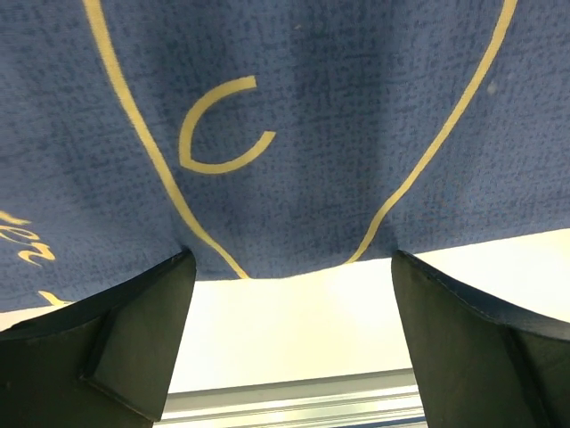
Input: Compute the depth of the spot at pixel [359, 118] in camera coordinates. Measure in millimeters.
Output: Around 107 millimeters.
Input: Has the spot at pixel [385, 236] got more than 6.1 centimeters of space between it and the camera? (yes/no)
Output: yes
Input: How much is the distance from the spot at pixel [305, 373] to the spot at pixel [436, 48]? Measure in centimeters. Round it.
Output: About 21 centimeters.
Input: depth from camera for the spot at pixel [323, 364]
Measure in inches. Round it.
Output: That's 9 inches.
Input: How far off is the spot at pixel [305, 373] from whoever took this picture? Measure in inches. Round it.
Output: 9 inches, roughly.
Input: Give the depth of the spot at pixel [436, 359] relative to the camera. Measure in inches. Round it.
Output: Approximately 4 inches.
